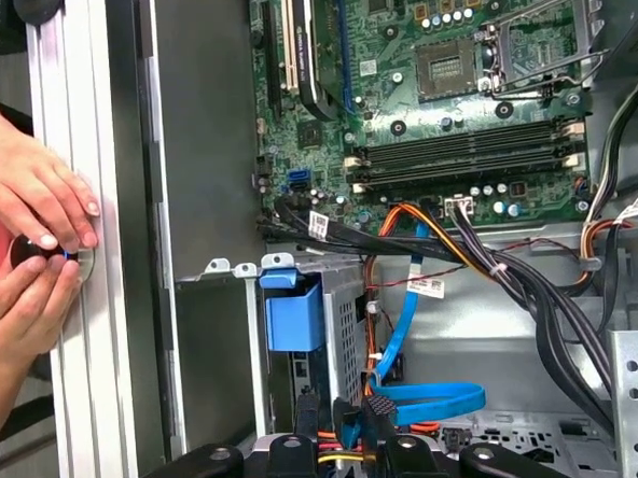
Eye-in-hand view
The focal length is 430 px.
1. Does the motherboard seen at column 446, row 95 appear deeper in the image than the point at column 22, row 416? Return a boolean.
false
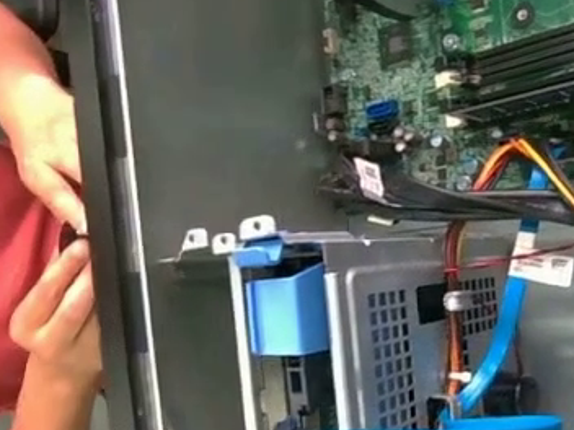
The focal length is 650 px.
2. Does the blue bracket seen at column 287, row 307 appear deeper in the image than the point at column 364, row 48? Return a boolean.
false
